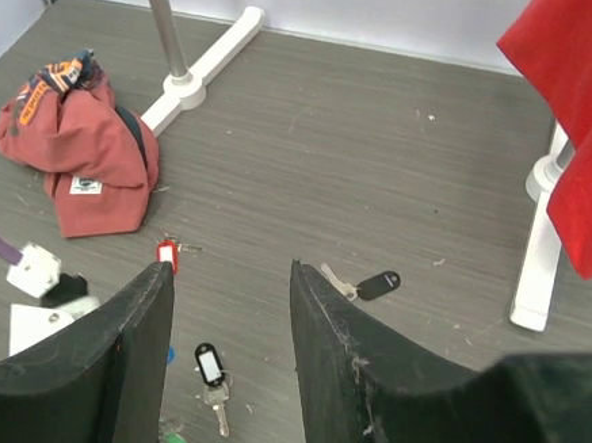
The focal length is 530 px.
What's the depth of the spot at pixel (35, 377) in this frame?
Depth: 2.6in.
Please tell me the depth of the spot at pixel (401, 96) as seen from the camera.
Somewhere near 28.4in.
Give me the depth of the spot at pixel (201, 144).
Looks like 27.6in.
